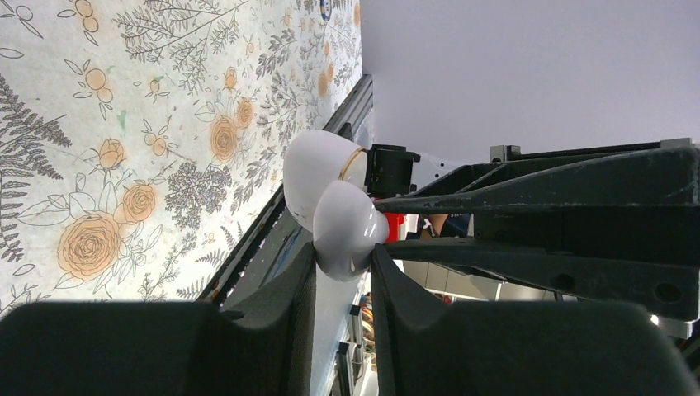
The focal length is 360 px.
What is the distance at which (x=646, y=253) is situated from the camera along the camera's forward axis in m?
0.142

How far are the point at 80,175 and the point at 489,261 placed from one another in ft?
0.736

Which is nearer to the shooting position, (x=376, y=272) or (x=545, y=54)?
(x=376, y=272)

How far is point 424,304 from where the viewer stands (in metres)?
0.081

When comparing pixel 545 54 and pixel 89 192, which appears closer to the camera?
pixel 89 192

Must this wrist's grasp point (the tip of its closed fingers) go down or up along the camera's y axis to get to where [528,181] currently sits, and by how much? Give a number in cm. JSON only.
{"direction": "up", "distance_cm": 2.7}

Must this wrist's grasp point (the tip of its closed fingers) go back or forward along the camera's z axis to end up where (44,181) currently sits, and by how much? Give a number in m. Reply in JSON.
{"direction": "forward", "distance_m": 0.035}

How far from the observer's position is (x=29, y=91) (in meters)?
0.173

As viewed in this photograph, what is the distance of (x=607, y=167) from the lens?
0.139 meters

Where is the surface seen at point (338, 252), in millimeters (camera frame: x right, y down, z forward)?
(-4, 18, 125)

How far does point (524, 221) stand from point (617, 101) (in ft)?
2.459

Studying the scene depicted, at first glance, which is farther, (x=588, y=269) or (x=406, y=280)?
(x=588, y=269)

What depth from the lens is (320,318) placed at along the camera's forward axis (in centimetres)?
68.6

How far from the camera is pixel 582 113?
30.02 inches

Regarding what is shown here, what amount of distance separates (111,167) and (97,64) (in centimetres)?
6.1

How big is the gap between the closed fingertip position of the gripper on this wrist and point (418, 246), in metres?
0.033

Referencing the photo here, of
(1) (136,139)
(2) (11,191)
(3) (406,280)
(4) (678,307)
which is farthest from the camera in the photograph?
(1) (136,139)

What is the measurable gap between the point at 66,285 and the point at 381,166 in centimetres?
42.6

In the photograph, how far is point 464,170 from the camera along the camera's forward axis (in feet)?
0.664

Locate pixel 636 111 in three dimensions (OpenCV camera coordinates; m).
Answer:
(0.596, -0.188, 0.733)

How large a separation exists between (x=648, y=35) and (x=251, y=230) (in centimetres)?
78.2

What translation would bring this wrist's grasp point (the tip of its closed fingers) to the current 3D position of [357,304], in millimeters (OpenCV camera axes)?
(17, 274, 858)

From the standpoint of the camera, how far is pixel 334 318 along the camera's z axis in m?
0.789

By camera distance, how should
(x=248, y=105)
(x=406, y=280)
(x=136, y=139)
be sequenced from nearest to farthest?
(x=406, y=280) → (x=136, y=139) → (x=248, y=105)

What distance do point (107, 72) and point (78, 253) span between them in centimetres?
10.9

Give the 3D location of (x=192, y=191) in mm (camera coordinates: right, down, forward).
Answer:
(-133, -8, 296)

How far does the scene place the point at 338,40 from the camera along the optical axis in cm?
58.7
